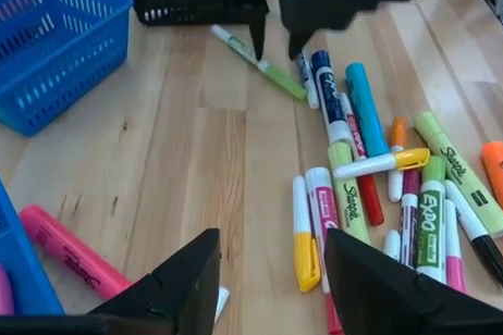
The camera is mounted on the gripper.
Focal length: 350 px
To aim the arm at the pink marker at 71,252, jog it 115 mm left and 56 mm down.
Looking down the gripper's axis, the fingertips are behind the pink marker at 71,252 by 90 mm.
